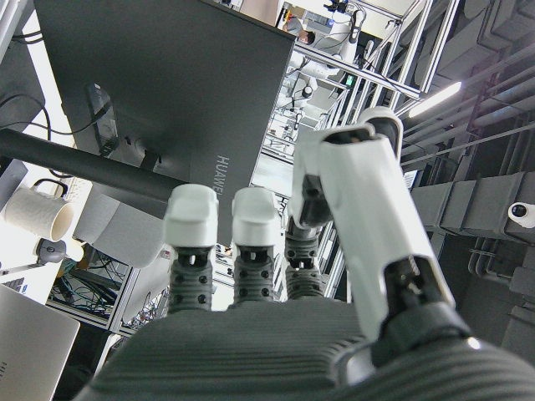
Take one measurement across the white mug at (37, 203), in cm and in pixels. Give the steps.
True size ~ 11.8 cm
Opposite edges: (14, 193), (72, 219)
Size in the image = sqrt((72 - 14)**2 + (219 - 193)**2) = 64 px
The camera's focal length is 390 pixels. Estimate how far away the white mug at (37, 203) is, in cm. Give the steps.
Distance = focal length * true size / size in the image = 390 * 11.8 / 64 = 71.9 cm
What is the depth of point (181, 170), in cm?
62.7
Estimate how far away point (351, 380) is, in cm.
8.0
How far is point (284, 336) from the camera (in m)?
0.10
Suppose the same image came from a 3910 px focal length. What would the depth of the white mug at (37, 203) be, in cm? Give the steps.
Distance = focal length * true size / size in the image = 3910 * 11.8 / 64 = 720.9 cm
